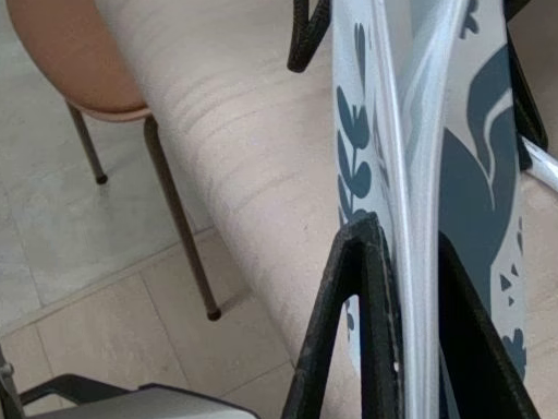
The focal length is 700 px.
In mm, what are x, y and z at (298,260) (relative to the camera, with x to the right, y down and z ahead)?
(10, 24, 330)

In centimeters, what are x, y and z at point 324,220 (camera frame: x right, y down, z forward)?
(2.4, 0.6, 34.4)

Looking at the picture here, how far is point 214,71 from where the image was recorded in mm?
428

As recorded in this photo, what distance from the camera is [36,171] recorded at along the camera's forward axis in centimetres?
152.3

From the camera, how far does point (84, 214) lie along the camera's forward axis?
4.681ft

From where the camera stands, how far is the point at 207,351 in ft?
3.924

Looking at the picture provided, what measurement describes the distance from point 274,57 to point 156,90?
0.075m

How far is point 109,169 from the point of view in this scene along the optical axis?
1.485 m

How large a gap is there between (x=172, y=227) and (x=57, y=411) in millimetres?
511

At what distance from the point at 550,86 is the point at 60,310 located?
110.5cm

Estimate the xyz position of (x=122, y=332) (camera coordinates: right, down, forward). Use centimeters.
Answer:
(-27.0, 21.8, 125.0)

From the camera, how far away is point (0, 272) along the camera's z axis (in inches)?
54.55

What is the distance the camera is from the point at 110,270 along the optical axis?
133.4cm

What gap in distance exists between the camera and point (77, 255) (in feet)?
4.498

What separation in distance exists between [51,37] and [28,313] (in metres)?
0.545

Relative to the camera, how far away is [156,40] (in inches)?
18.20
